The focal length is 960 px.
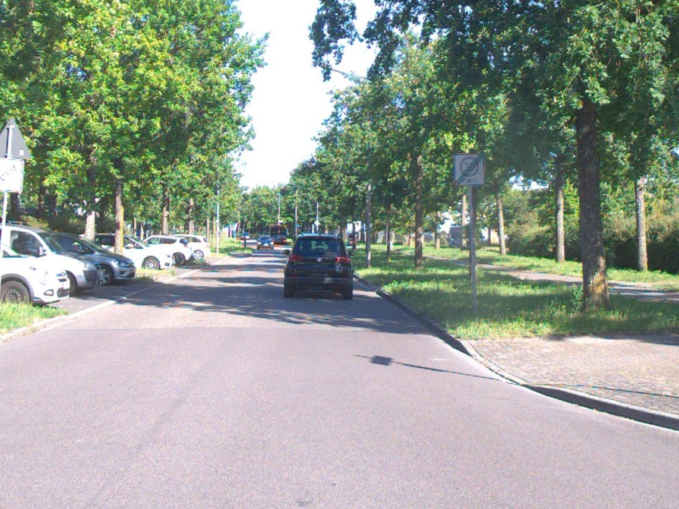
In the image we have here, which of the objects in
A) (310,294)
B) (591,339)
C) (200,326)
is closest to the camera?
(591,339)

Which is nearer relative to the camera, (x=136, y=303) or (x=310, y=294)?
(x=136, y=303)

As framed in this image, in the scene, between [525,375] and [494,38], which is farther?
[494,38]

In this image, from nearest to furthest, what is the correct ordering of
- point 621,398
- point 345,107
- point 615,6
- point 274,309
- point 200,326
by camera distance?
point 621,398
point 615,6
point 200,326
point 274,309
point 345,107

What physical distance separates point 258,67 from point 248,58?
0.54m

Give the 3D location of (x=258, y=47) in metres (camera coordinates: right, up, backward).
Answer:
(-2.76, 6.69, -32.48)

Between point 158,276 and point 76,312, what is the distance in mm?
16680

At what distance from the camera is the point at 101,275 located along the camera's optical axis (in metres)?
26.1

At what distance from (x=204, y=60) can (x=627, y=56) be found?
816 inches

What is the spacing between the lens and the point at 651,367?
11.8 metres

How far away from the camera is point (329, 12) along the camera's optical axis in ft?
61.2

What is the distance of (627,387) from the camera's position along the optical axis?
10118 millimetres

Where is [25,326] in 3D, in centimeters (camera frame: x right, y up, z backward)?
(-543, -119, -1676)

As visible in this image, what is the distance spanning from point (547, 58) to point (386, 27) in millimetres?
3935

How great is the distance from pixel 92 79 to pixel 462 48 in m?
18.5

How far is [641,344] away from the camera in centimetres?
1383

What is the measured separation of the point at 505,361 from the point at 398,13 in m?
8.47

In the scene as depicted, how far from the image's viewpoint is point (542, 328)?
15.2 m

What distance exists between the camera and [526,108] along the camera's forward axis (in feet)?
52.6

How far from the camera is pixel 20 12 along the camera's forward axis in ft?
66.3

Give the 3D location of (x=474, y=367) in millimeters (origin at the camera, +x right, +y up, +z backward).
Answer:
(1752, -1395, -12404)

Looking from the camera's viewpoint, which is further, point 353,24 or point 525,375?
point 353,24

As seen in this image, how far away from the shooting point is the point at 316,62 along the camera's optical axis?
1891 centimetres
